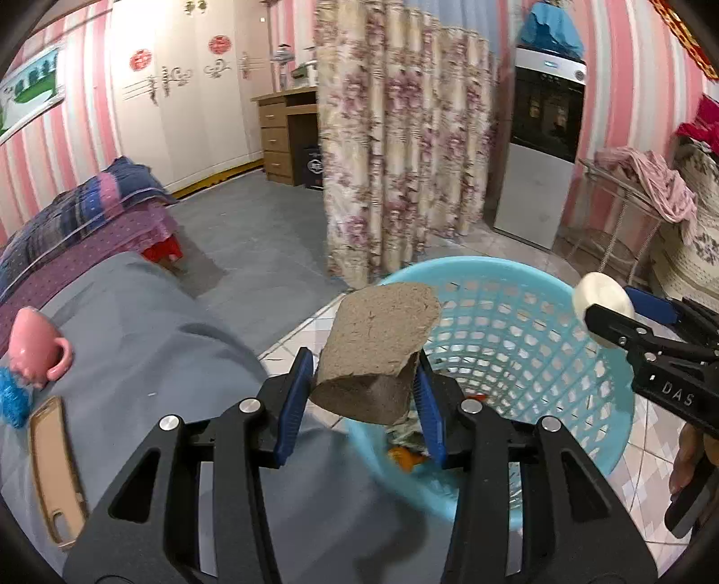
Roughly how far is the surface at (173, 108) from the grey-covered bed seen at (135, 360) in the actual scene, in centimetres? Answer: 248.6 cm
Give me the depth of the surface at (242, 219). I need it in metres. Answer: 1.543 m
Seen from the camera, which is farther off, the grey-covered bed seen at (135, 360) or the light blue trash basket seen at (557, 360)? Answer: The light blue trash basket
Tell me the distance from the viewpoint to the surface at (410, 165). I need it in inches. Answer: 31.5 in
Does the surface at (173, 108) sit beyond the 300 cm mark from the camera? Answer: No
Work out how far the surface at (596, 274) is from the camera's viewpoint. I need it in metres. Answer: 0.148 m
